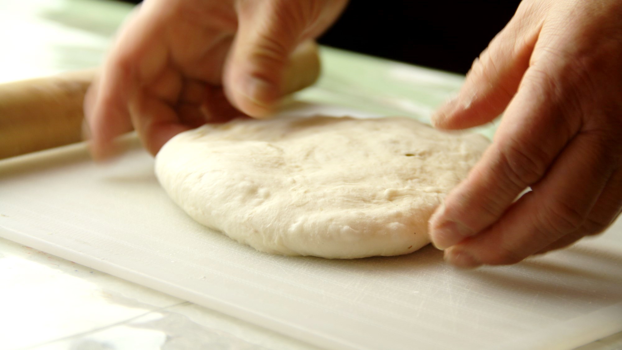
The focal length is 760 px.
Compute the depth of the spot at (113, 158) in camera coordinates.
about 43.6 centimetres

distance camera the spot at (93, 219)
about 35.7 centimetres

How far does the raw bread dough at pixel (317, 181) lie from the point of view of this shot?
about 35.0 centimetres

Between the spot at (523, 240) and the spot at (212, 33), which is at greater depth?
the spot at (212, 33)

Compute the norm of the vector from the raw bread dough at pixel (317, 181) to the spot at (113, 158).
about 14.6 centimetres

